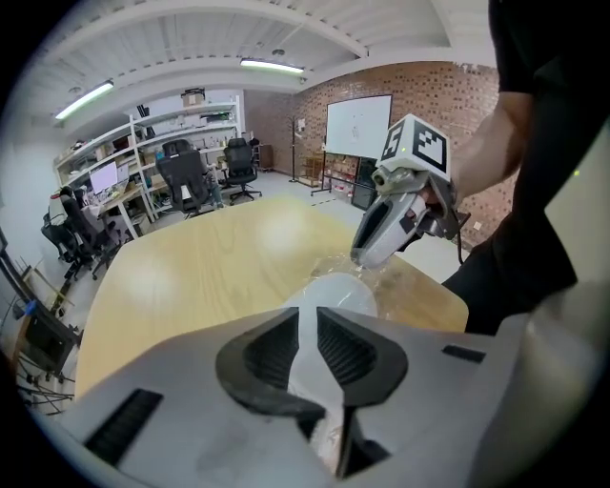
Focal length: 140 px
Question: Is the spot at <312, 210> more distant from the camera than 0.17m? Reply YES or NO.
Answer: YES

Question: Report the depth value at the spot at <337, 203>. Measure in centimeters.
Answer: 255.2cm.

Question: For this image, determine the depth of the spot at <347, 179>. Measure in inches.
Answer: The spot at <347, 179> sits about 94.9in away.

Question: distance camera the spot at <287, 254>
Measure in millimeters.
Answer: It's 258mm away.

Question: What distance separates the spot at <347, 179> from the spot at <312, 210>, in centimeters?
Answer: Approximately 232.5cm.

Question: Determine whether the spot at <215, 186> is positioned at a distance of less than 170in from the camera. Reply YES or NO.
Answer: YES

